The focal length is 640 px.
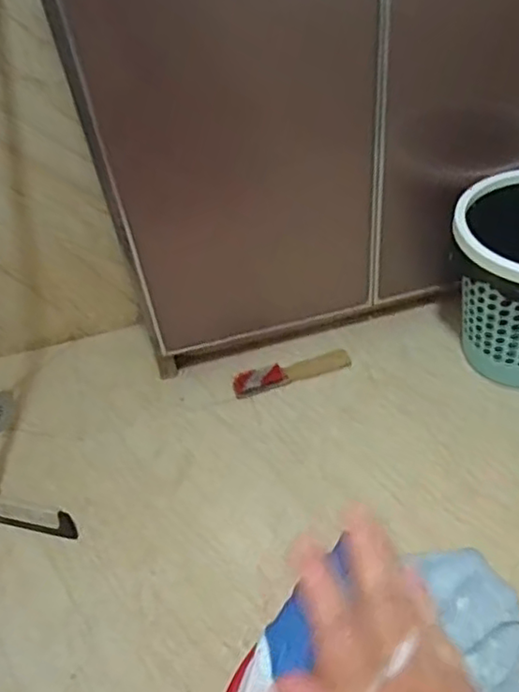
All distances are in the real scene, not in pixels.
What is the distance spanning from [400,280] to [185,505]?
55.6 cm

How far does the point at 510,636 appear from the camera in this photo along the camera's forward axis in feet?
1.16

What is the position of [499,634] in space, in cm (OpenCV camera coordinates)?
(13.6, 16.4, 35.1)

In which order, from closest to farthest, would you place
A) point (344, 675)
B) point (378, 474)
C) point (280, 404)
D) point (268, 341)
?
1. point (344, 675)
2. point (378, 474)
3. point (280, 404)
4. point (268, 341)

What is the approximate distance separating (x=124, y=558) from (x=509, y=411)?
63.8 centimetres

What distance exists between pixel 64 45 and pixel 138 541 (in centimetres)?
65.2

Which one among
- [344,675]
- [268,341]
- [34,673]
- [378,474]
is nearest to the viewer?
[344,675]

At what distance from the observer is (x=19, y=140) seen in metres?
0.99

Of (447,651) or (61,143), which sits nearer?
(447,651)

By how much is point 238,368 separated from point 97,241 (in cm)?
33.5

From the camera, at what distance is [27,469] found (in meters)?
1.05

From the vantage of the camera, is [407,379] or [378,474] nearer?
[378,474]

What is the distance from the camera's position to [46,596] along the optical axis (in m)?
0.90

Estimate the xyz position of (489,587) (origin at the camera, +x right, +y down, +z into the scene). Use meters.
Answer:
(0.135, 0.142, 0.364)

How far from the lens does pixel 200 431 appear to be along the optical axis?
42.11 inches

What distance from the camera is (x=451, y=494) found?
938 mm

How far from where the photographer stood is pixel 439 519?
0.91 metres

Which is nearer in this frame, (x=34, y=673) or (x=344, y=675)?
(x=344, y=675)

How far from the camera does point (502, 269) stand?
0.90 meters

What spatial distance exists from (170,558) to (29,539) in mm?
213

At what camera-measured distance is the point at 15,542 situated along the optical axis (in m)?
0.95

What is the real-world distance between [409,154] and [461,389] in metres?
0.41

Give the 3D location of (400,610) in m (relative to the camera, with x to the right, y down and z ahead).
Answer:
(0.070, 0.131, 0.309)
